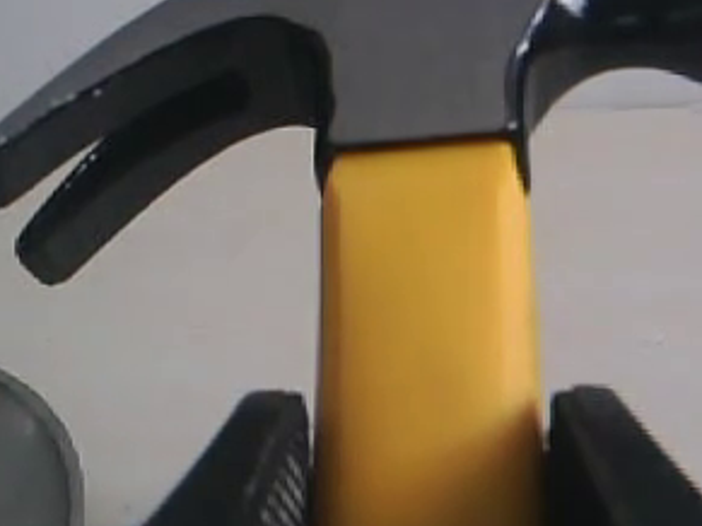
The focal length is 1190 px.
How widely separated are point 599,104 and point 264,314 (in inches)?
8.11

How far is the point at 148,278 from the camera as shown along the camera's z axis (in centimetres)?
54.8

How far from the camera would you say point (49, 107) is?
13.9 cm

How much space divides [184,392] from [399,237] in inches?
15.50

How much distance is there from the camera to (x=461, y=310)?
105 mm

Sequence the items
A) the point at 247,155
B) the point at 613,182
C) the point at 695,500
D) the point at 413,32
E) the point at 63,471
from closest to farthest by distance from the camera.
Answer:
the point at 695,500 < the point at 413,32 < the point at 63,471 < the point at 613,182 < the point at 247,155

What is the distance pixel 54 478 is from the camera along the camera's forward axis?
1.481 ft

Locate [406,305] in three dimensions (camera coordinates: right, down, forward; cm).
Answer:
(0.5, 0.4, 10.6)

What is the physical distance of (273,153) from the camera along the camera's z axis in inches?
23.88

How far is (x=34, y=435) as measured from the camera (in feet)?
1.531

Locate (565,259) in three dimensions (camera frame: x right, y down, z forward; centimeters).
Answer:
(9.3, -0.1, 51.5)

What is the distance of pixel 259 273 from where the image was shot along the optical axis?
0.538m

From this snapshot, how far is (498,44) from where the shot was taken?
117mm

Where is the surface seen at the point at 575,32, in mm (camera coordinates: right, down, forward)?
(24, -25, 125)

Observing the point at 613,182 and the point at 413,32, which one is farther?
the point at 613,182

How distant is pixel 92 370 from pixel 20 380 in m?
0.030

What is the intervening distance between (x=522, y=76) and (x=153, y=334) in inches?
16.45

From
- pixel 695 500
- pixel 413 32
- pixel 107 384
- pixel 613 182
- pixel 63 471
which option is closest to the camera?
pixel 695 500

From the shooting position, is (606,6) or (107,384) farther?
(107,384)

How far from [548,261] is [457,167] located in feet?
1.356

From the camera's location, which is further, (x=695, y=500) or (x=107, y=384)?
(x=107, y=384)

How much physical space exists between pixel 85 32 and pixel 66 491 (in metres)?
0.253

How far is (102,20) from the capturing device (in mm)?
595
